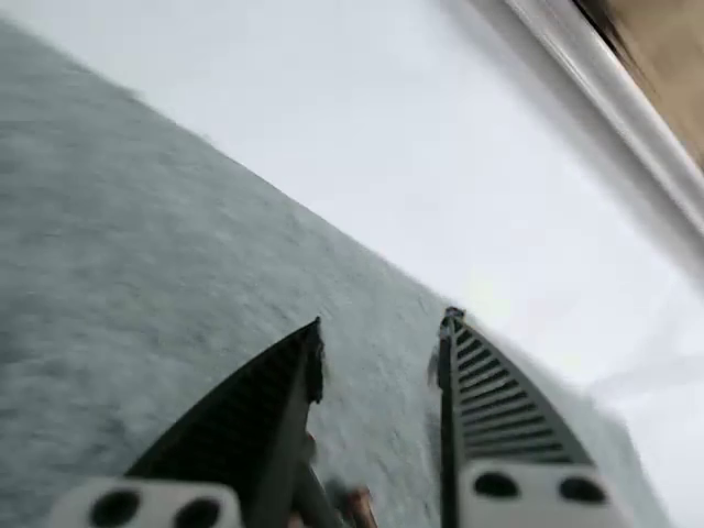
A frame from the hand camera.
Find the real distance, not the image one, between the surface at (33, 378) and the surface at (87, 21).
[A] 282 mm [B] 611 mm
A

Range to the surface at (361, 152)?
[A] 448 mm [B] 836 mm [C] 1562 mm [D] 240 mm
A

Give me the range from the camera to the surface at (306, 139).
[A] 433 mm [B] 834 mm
A

